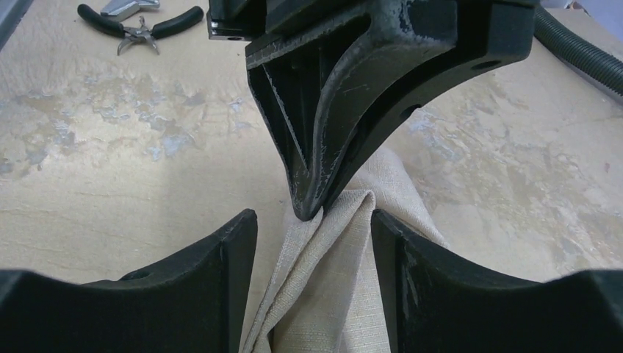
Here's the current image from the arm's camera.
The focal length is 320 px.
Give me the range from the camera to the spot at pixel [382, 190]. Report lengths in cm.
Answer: ~20 cm.
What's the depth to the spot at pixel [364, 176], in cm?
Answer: ~20 cm.
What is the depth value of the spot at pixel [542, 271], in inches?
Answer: ~8 in.
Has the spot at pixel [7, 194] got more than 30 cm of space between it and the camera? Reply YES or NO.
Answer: NO.
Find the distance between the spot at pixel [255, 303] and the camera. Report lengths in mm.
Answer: ~180 mm.
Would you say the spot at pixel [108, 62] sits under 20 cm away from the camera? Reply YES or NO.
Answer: NO.
